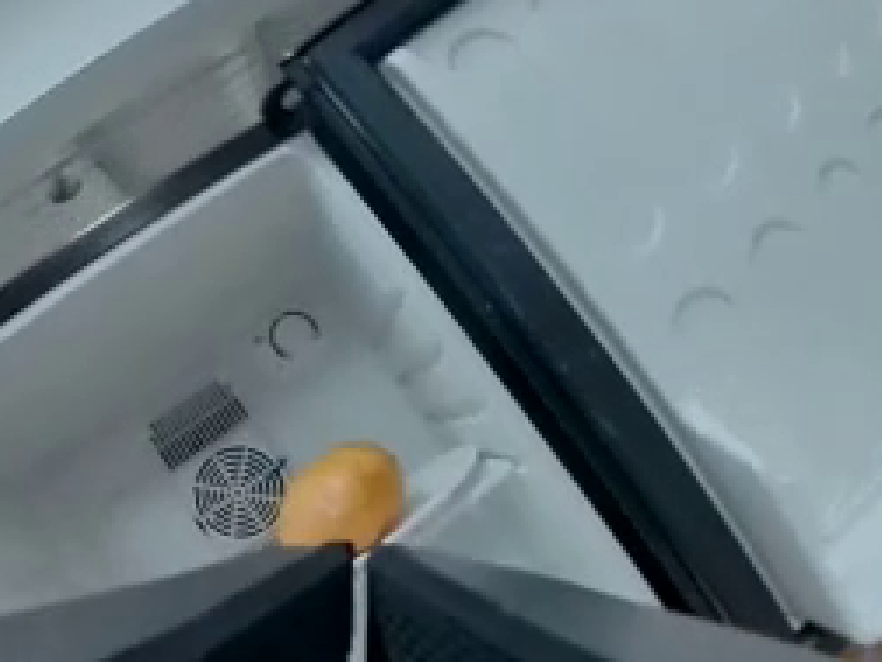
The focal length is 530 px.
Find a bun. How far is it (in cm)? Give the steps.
Pixel: (341, 495)
Endpoints: (281, 497), (404, 497)
Apparent size = 404 - 281 = 123 px
Real size ~ 8.2 cm
Depth = focal length * real size / apparent size = 530 * 8.2 / 123 = 35.3 cm
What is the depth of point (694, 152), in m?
0.247
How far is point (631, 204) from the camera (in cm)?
24.8
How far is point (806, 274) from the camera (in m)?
0.231
